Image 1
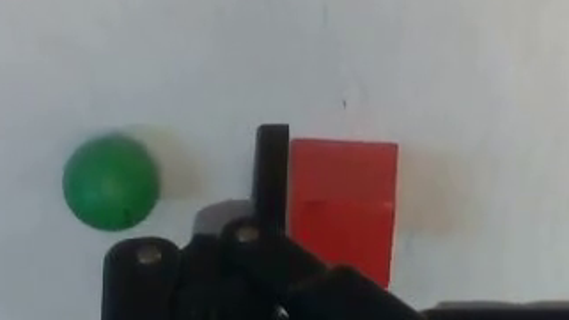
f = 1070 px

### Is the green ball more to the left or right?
left

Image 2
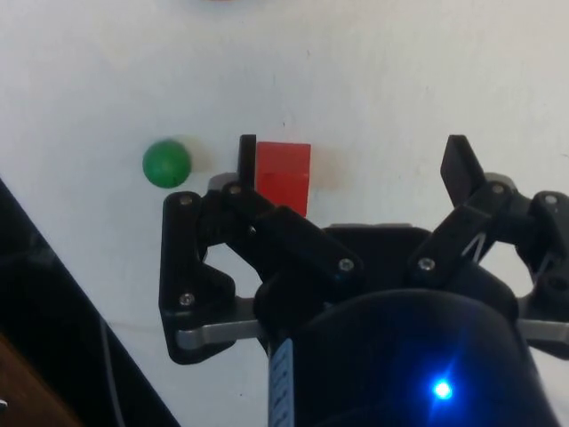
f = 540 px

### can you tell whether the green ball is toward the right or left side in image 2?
left

